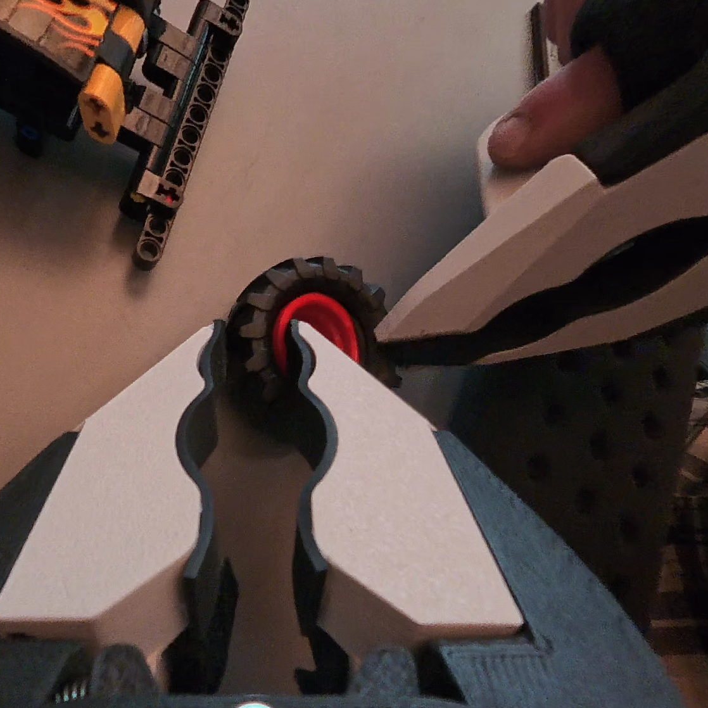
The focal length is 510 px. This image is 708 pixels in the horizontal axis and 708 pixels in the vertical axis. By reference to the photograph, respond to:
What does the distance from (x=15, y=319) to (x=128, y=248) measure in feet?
0.13

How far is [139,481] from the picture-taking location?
0.253 ft

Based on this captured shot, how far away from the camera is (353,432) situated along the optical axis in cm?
9.5

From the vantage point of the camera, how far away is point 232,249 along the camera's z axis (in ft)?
0.55

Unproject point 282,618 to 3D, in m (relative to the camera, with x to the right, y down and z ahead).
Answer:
(-0.023, 0.081, 0.149)

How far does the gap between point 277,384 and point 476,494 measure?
0.231ft

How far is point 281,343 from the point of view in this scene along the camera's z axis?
142 millimetres

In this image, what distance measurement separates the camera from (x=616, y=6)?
0.404 feet

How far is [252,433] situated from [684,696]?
0.685 feet

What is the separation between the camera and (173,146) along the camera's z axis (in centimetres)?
14.7

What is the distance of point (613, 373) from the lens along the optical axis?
220mm

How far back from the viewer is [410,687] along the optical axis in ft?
0.18

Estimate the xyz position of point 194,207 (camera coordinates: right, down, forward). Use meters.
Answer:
(-0.054, -0.048, 0.164)

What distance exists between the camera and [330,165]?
0.20 m

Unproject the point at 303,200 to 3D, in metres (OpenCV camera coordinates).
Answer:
(-0.021, -0.055, 0.188)

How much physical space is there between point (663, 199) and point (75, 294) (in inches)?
5.81

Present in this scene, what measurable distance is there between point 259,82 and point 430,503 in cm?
16.9
